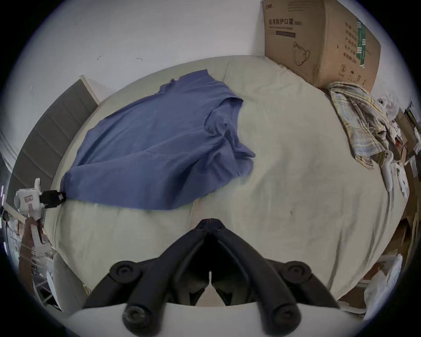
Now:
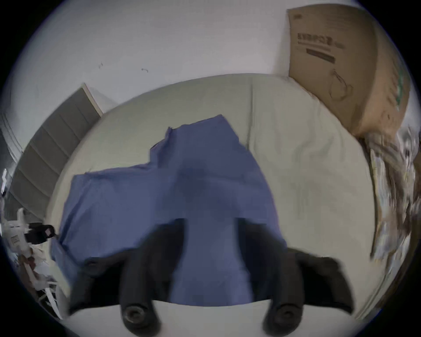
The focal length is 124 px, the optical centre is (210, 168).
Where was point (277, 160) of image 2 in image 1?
[242, 91]
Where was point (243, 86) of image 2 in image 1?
[222, 63]
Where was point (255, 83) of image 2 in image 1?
[232, 60]
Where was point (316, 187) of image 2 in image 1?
[272, 101]
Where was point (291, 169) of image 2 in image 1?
[251, 94]
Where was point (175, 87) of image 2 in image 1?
[167, 70]
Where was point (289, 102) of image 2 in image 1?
[257, 68]
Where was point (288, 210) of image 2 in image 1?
[249, 109]
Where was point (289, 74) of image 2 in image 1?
[264, 54]
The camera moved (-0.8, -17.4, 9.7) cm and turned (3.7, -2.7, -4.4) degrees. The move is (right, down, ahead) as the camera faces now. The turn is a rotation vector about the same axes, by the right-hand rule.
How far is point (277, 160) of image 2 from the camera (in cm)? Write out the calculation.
Match in image 1: (242, 91)
Lens distortion: too large to triangulate
Depth by eye ~ 21.5 cm
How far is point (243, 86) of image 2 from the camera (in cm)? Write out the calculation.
Match in image 1: (222, 63)
Lens distortion: too large to triangulate
Depth by eye ~ 43.8 cm
